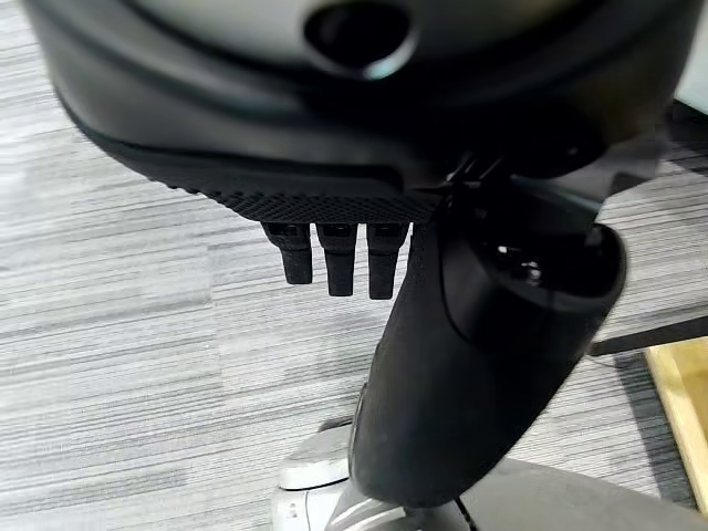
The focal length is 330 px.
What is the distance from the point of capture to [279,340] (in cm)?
56.3

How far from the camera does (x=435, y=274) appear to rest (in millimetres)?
53

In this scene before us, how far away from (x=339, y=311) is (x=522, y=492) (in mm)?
418

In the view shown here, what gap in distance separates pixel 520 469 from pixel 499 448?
0.203m

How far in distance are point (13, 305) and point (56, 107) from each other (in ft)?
1.253

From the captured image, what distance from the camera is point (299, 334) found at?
22.28 inches

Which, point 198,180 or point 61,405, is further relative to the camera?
point 61,405

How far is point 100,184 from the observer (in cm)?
60.3

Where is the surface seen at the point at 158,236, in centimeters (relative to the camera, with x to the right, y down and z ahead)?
(-37.3, -7.8, 59.0)

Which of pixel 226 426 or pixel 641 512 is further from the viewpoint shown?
pixel 226 426

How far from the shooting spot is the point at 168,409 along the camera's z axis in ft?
1.754

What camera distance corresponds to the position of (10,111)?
62.3cm

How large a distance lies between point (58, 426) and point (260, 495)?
0.339 metres

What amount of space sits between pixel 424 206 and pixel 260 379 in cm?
55.0

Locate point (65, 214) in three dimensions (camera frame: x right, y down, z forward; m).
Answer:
(-0.540, -0.118, 0.589)

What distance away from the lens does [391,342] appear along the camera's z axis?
6.6cm

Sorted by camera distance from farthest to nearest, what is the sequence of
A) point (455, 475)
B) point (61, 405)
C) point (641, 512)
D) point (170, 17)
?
point (61, 405)
point (641, 512)
point (455, 475)
point (170, 17)

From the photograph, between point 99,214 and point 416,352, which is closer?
point 416,352

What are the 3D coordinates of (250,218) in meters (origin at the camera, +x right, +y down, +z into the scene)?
(-0.031, -0.016, 0.085)

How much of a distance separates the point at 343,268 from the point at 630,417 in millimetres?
636

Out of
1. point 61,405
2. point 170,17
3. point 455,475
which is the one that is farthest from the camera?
point 61,405

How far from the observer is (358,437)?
0.263 ft

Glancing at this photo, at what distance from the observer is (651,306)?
0.588m
